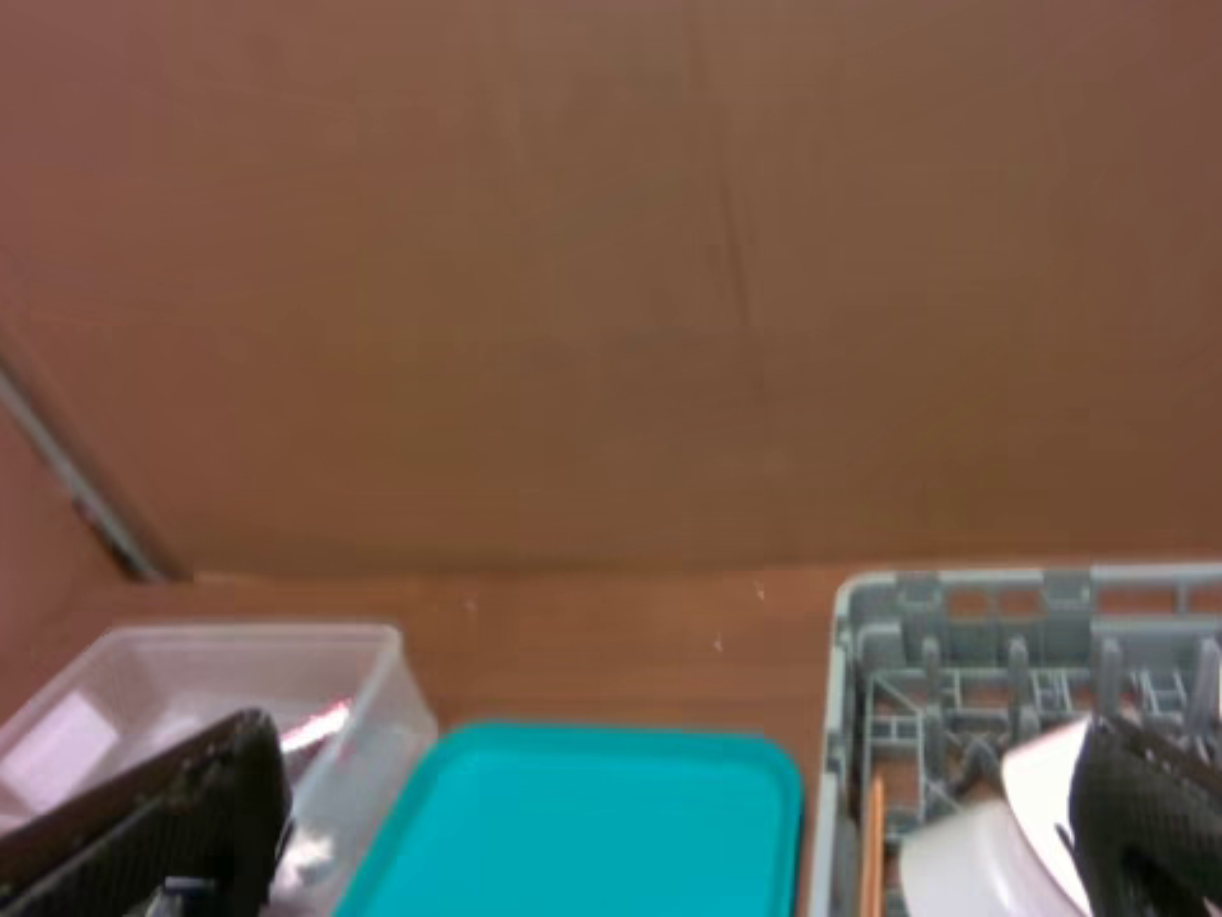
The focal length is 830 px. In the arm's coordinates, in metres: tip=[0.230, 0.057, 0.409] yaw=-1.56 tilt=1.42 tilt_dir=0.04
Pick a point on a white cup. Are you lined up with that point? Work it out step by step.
White cup: pixel (973, 874)
Going straight down, the gripper lands: below the image
Error right in the image: about 0.068 m
Error up in the image: about 0.145 m
Image right, in the arm's axes = (cos(yaw), sin(yaw)) = (cos(-1.56), sin(-1.56)) = (0.011, -1.000)
Image up, in the arm's axes = (-sin(yaw), cos(yaw)) = (1.000, 0.011)
Move = error right * image right + error up * image up = 0.068 * (0.011, -1.000) + 0.145 * (1.000, 0.011) = (0.146, -0.066) m
New position = tip + move = (0.230, 0.057) + (0.146, -0.066) = (0.376, -0.009) m
Length of the move = sqrt(0.146^2 + (-0.066)^2) = 0.160 m
Lined up (within 0.02 m)? 0.160 >= 0.02, so no
